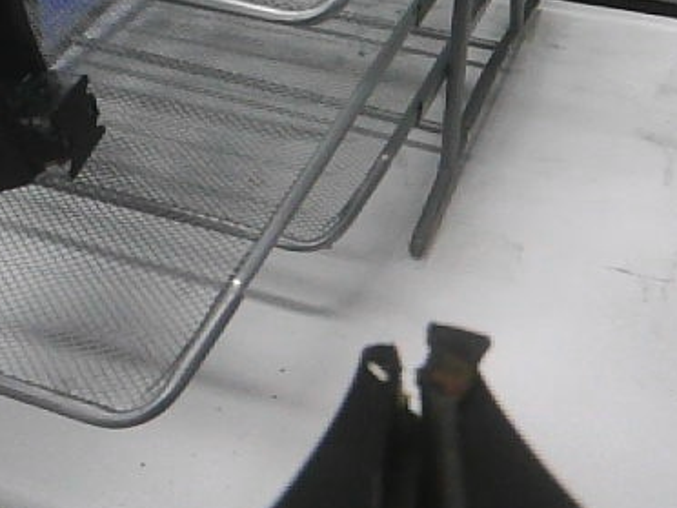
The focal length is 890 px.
The nearer to the camera, of the spot at 248,35 and the spot at 592,152, is the spot at 592,152.
Looking through the camera, the spot at 313,437 is about 39.0 cm away.
The estimated distance from the spot at 592,152 to the spot at 313,437 is 24.0 cm.
The Euclidean distance from the spot at 248,35 to the spot at 264,432 measures 30.0 cm.
The depth of the spot at 264,432 exceeds that of the spot at 130,421 by 9.7 cm.
